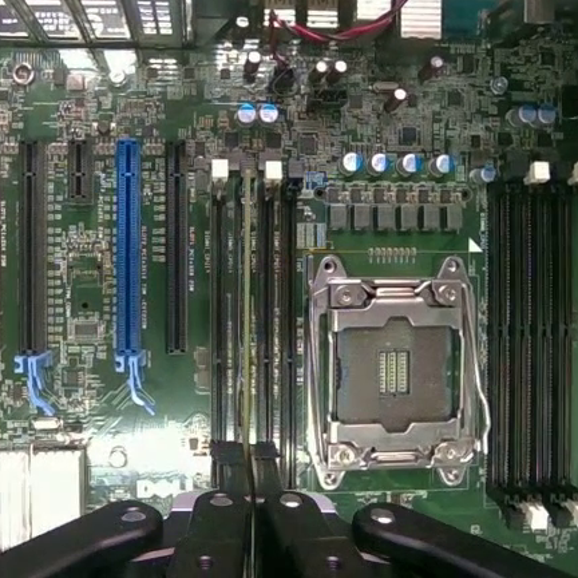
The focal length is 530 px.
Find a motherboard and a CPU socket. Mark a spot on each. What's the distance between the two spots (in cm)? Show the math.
Motherboard: at (147, 260), depth ≈ 23.2 cm
CPU socket: at (391, 363), depth ≈ 23.4 cm
Gap in the image plane ≈ 11.7 cm
Depth gap = 23.4 − 23.2 = 0.2 cm
Distance = √(gap in the image plane² + depth gap²) = √(11.7² + 0.2²) = 11.7 cm
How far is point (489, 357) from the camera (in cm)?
23.8
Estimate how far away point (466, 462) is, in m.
0.233
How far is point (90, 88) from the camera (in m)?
0.231
